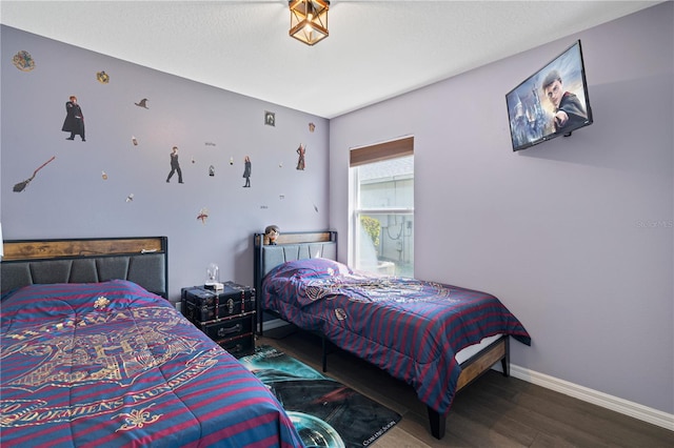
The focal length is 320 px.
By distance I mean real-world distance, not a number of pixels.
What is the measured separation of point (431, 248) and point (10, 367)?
10.2ft

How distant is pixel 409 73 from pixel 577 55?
1451 millimetres

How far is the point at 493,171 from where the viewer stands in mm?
2871

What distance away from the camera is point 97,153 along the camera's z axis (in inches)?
108

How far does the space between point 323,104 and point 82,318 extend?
10.3 ft

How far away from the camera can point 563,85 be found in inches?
80.7

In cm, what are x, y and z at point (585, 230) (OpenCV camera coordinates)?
(183, 5, 237)

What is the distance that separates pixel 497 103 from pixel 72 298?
367cm

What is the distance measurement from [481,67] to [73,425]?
11.6 ft

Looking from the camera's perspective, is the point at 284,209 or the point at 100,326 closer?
the point at 100,326

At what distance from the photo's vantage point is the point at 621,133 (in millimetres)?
2213

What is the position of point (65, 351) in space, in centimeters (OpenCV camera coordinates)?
(-136, 64, 161)

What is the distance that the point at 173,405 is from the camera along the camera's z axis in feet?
3.84

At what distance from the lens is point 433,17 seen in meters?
2.22

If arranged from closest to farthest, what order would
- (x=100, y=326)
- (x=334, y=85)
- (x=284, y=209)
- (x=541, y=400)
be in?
(x=100, y=326), (x=541, y=400), (x=334, y=85), (x=284, y=209)

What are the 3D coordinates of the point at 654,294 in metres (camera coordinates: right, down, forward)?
(2.08, 0.47, 2.11)

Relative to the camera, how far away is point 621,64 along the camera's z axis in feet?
7.30

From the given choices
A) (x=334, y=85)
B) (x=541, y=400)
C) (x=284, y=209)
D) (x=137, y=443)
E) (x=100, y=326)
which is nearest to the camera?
(x=137, y=443)

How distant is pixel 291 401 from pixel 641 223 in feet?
8.80

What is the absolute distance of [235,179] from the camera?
11.7 ft

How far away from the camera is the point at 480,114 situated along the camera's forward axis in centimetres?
295

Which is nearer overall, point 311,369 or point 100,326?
point 100,326

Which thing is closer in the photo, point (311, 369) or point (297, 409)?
point (297, 409)
